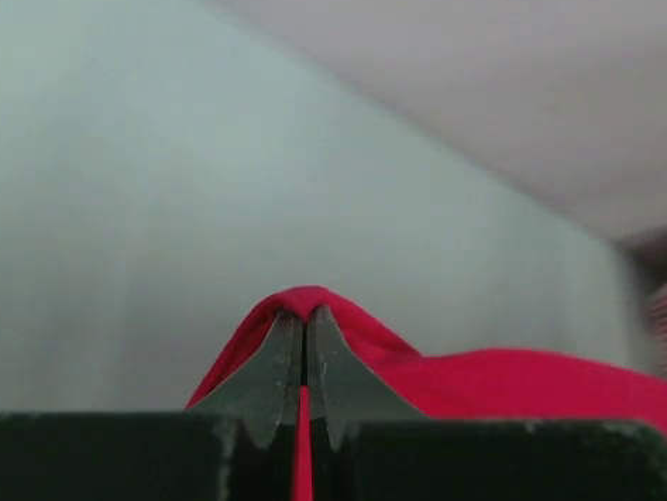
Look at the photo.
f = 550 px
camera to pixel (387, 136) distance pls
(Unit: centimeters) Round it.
Approx. 61 centimeters
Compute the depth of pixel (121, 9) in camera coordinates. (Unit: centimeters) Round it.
Approx. 48 centimeters
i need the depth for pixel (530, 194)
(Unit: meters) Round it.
Approx. 0.72 meters
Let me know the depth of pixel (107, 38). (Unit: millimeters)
Approx. 466 millimeters
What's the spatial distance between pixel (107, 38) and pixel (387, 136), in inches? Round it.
Approx. 12 inches
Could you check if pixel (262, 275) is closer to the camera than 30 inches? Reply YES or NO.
YES
